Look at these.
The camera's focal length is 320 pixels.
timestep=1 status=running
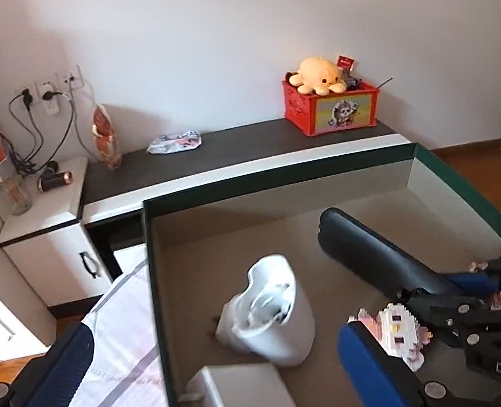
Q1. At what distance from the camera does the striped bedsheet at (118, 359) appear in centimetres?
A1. 18.8cm.

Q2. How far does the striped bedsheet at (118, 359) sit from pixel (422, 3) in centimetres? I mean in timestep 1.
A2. 176.5cm.

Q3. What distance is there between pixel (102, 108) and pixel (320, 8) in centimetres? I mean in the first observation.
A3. 92.0cm.

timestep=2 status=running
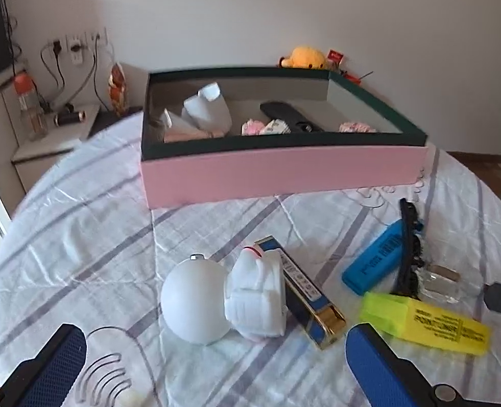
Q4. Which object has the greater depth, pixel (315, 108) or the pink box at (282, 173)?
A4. Pixel (315, 108).

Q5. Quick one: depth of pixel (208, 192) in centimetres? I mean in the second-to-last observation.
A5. 25.5cm.

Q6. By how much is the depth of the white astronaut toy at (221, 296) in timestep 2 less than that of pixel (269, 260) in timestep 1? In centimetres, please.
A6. 3.6cm.

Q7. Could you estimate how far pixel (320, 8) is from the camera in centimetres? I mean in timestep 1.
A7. 106.7cm.

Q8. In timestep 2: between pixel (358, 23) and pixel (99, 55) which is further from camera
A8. Pixel (358, 23).

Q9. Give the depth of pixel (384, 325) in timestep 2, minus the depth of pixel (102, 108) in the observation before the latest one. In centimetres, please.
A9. -81.6cm.

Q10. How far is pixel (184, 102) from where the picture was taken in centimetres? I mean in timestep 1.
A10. 112.5cm.

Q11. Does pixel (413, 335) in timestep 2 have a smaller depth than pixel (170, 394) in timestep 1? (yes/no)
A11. No.

